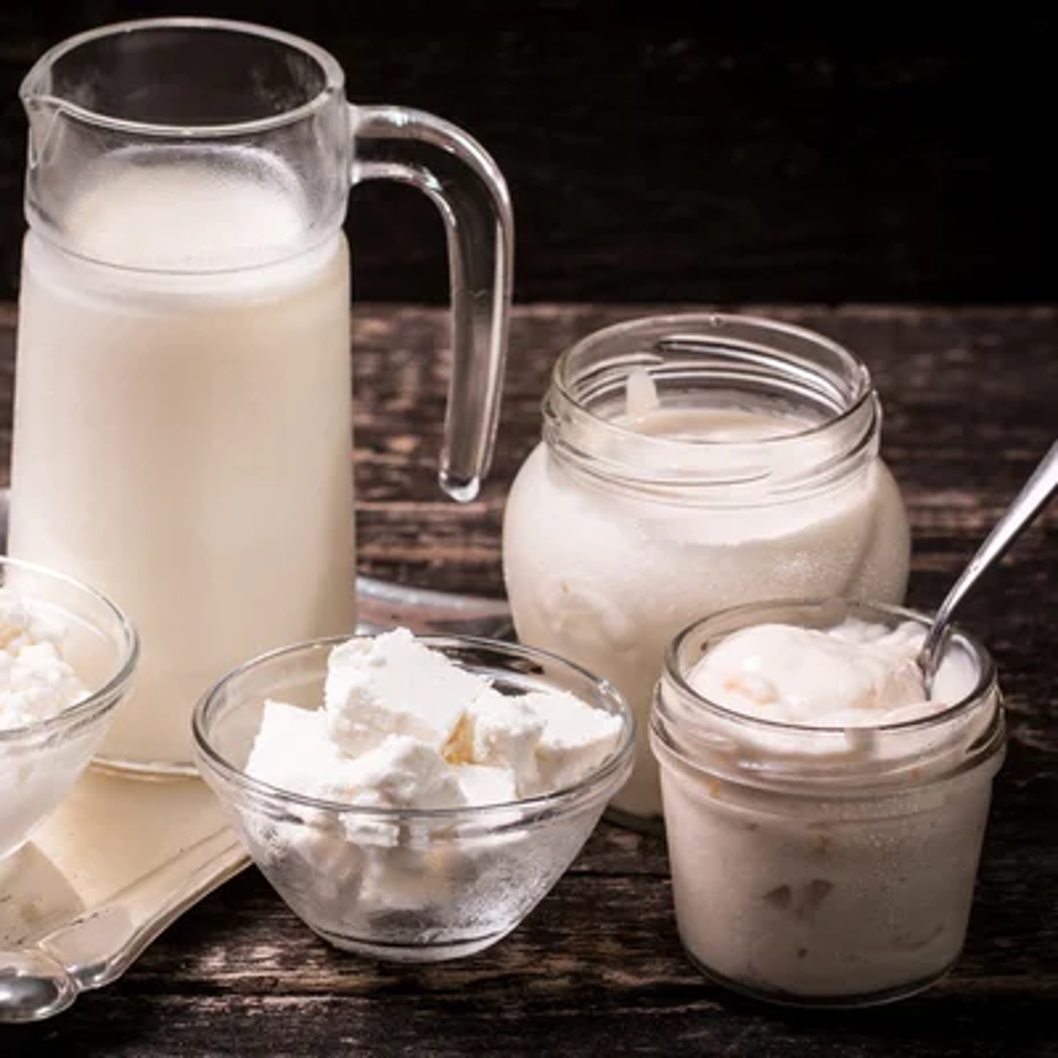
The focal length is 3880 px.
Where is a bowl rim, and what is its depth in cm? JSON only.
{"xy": [427, 815], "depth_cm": 103.1}
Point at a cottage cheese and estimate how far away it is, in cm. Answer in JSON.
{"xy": [419, 765], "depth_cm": 103.3}
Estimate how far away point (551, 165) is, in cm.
162.4
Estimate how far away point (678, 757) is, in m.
1.058
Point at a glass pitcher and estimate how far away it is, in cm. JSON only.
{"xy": [218, 342], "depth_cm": 112.1}
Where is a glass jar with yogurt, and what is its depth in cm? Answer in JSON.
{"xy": [694, 495], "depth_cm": 112.9}
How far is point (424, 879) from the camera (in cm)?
105.0
